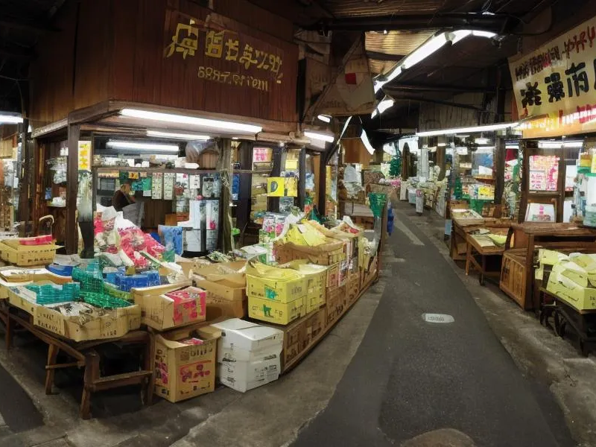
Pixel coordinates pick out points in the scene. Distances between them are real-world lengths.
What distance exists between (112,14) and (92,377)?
5171 mm

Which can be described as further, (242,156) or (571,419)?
(242,156)

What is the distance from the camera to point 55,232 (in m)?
11.8

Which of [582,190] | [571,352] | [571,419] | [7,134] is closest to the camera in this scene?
[571,419]

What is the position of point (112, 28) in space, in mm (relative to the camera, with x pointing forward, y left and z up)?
(7174, 2759, 2892)

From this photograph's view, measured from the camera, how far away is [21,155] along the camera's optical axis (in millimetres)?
13121

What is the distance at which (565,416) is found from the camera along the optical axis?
5.96 metres

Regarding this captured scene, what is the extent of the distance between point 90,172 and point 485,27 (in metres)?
8.33

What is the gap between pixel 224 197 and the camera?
1129cm

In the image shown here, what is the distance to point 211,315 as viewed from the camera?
7.32 meters

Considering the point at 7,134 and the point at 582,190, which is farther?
the point at 7,134

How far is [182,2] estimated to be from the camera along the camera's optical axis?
24.9 ft

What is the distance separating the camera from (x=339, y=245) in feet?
29.8

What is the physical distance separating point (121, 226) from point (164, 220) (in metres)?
5.55

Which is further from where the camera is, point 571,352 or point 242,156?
point 242,156

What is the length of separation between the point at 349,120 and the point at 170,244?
395 inches

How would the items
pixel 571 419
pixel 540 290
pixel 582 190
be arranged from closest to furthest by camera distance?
pixel 571 419 < pixel 540 290 < pixel 582 190

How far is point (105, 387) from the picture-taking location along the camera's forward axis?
553cm

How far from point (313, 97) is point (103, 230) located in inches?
210

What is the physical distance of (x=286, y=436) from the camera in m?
5.33

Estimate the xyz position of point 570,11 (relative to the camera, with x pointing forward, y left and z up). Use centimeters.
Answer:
(978, -555, 432)

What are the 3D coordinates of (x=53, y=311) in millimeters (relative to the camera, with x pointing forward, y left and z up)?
(5706, 2887, -1042)

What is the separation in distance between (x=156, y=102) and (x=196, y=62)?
107cm
